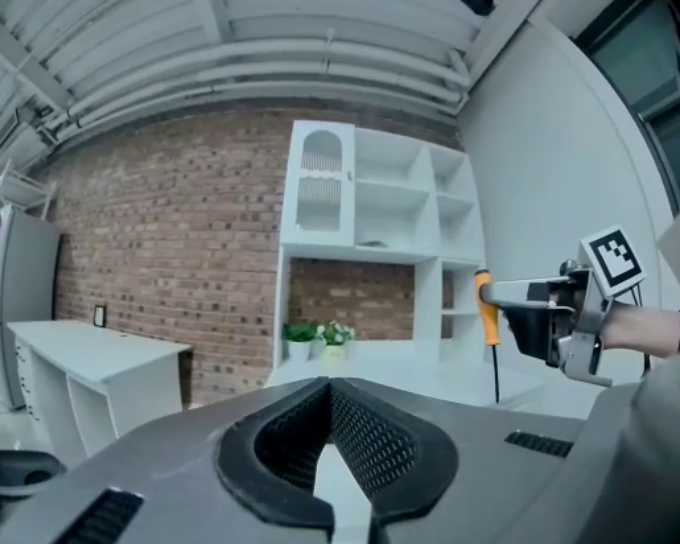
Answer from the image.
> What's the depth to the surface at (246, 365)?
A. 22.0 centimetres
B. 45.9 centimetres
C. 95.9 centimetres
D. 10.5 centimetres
C
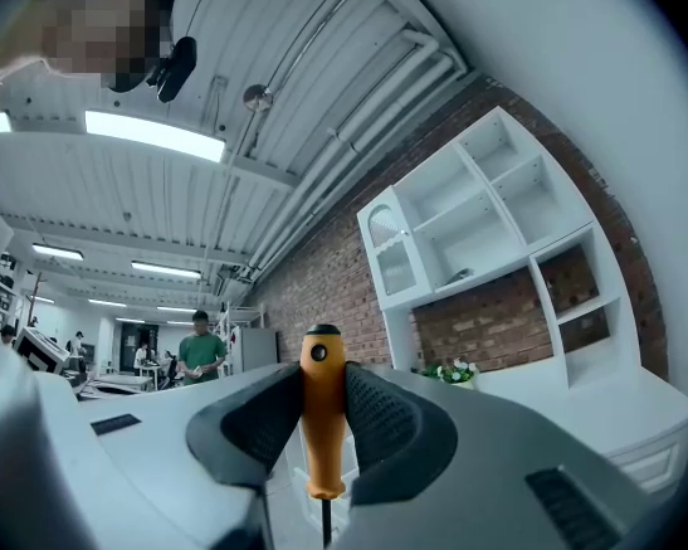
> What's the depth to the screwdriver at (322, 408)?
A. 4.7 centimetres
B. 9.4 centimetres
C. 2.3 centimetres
B
